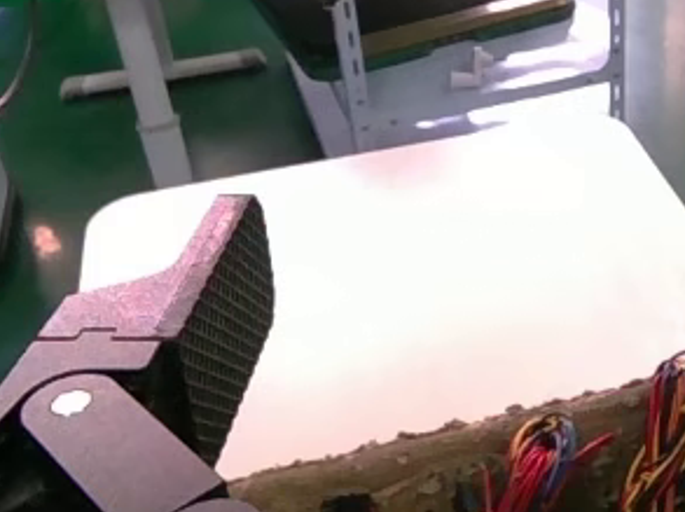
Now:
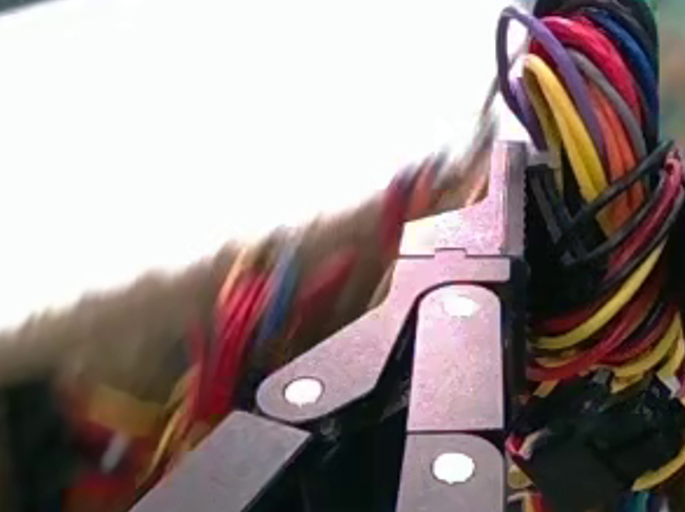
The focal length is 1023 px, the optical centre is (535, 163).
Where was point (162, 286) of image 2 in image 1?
[461, 440]
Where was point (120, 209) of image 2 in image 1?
[338, 352]
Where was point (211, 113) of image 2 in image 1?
[420, 274]
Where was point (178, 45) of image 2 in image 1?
[393, 210]
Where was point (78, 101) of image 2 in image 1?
[306, 251]
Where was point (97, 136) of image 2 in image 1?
[320, 284]
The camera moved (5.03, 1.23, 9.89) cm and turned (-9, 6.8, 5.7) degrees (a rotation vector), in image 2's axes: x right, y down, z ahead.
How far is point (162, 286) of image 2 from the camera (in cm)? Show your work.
Match in image 1: (461, 440)
Lens distortion: small
Without the rotation = (461, 440) rotated by (9, -6.8, -5.7) degrees = (361, 288)
Disparity in x = 361 - 162 = 199 px
Pixels from centre = 361 - 535 = -174 px
Depth = (focal length × move right - pixels from centre × move ahead) / disparity = (1023 × 5.03 - (-174) × 9.89) / 199 = (5145.69 - (-1720.86)) / 199 = 6866.55 / 199 = 34.5 cm
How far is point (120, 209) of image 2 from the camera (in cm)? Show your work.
Match in image 1: (338, 352)
Lens distortion: small
Without the rotation = (338, 352) rotated by (9, -6.8, -5.7) degrees = (226, 217)
Disparity in x = 226 - 120 = 106 px
Pixels from centre = 226 - 535 = -309 px
Depth = (focal length × move right - pixels from centre × move ahead) / disparity = (1023 × 5.03 - (-309) × 9.89) / 106 = (5145.69 - (-3056.01)) / 106 = 8201.7 / 106 = 77.4 cm
